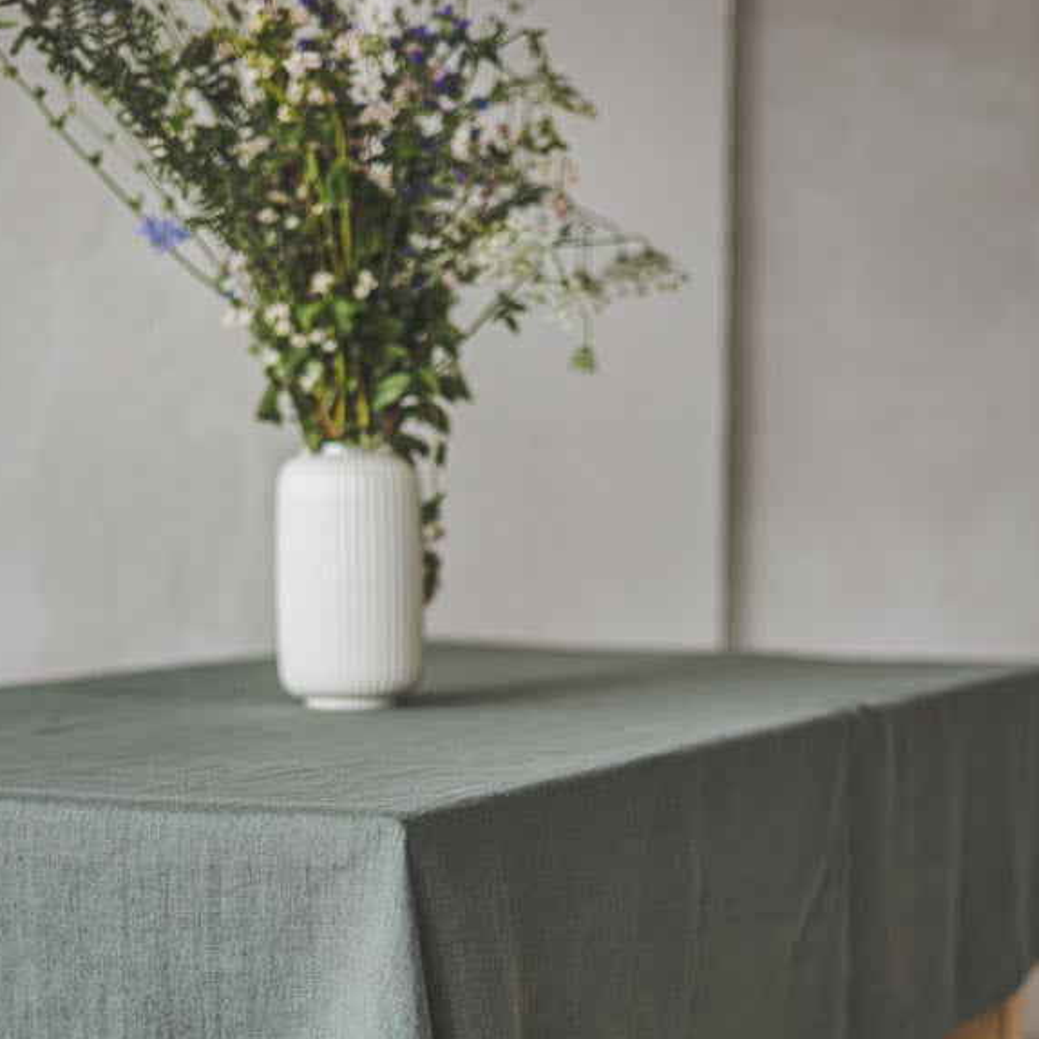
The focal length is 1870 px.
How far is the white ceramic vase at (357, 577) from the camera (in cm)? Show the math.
Edge pixels: (345, 448), (345, 711)
Actual span ≈ 24.5 cm
Apparent span = 711 - 448 = 263 px
Depth = focal length * actual span / apparent span = 1870 * 24.5 / 263 = 174.2 cm
